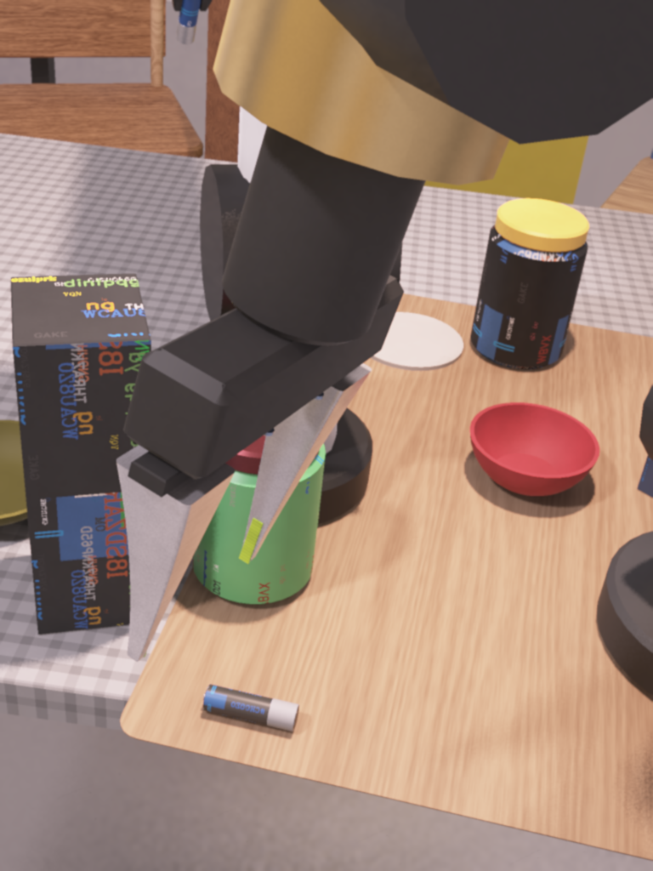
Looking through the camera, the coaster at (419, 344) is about 92.7 centimetres away.
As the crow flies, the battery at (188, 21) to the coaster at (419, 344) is 41.2 centimetres.
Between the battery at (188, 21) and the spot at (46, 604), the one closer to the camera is the spot at (46, 604).
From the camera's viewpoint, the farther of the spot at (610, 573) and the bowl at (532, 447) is the bowl at (532, 447).
